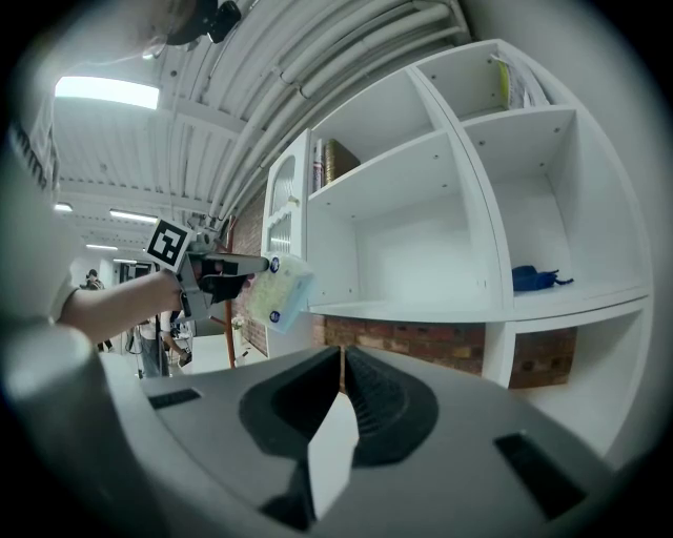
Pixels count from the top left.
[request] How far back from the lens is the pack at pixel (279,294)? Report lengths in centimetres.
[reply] Approximately 27.1 centimetres.
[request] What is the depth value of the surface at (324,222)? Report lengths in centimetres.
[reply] The depth is 48.8 centimetres.
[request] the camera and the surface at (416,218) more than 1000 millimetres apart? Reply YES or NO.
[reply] NO
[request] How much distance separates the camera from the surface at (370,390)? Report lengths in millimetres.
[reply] It's roughly 74 millimetres from the lens.
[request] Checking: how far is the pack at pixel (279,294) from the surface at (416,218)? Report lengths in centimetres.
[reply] ~45.2 centimetres
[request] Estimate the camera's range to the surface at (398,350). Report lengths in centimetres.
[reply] Looks like 53.9 centimetres.
